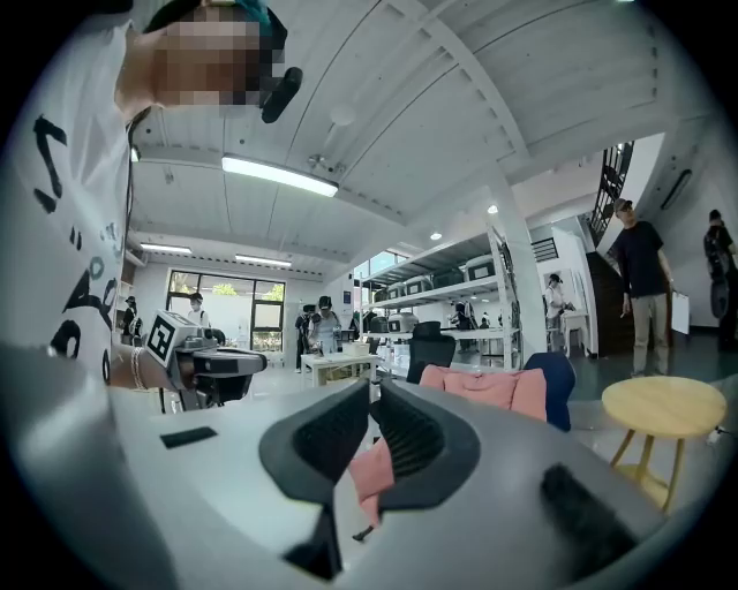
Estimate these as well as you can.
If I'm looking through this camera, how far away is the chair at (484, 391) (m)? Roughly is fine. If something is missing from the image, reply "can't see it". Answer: 0.7
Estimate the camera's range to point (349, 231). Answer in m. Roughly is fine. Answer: 3.2
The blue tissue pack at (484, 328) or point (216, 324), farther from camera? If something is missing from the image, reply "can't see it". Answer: can't see it
